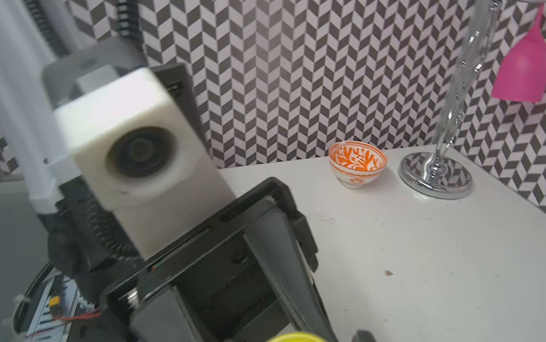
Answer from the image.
Which is farther out, the surface at <76, 140> or the surface at <408, 181>?
[A] the surface at <76, 140>
[B] the surface at <408, 181>
[B] the surface at <408, 181>
Not the pixel distance, the real one: how far is the surface at <276, 126> from the surface at <450, 187>?
[A] 378 mm
[B] 927 mm
[C] 592 mm
[D] 241 mm
[A] 378 mm
i need the depth for the surface at <450, 187>
[A] 622 mm
[B] 381 mm
[A] 622 mm
From this vantage point, how far off is the surface at <276, 126>?
[A] 1190 mm
[B] 2060 mm
[C] 397 mm
[D] 687 mm
[D] 687 mm
Please tell me the depth of the surface at <410, 9> as seen from the camera.
[A] 2464 mm
[B] 644 mm
[C] 1260 mm
[B] 644 mm
Find the depth of the surface at <70, 315>.
[A] 714 mm
[B] 366 mm
[C] 188 mm
[B] 366 mm
